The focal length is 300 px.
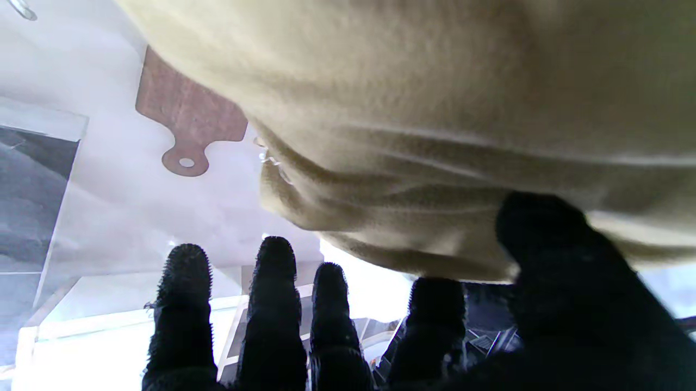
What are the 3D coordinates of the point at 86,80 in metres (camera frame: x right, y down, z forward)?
(-0.294, -0.139, 0.341)

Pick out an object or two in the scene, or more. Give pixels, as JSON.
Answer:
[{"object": "bunched brown pillowcase", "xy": [434, 136]}]

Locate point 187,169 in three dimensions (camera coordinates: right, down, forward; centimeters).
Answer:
(-23.1, -4.5, 45.2)

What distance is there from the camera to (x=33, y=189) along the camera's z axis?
1.111ft

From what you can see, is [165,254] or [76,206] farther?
[165,254]

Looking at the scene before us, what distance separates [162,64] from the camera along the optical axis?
386 millimetres

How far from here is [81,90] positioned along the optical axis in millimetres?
341

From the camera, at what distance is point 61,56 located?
320mm

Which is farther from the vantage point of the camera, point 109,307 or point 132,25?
point 109,307

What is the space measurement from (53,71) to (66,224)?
0.595ft

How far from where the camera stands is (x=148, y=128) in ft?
1.310

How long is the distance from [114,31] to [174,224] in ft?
0.877

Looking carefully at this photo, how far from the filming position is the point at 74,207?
0.373 m

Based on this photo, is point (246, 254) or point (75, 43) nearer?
point (75, 43)

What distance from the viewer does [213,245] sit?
524mm

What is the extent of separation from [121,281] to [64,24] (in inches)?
13.36

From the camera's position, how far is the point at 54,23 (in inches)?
12.12

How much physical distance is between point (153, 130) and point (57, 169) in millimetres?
113
